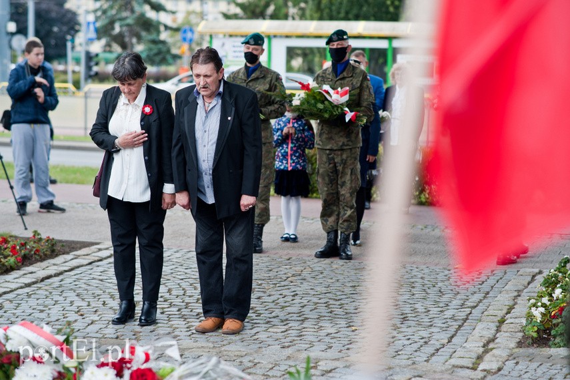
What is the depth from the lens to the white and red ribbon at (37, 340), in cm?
388.7
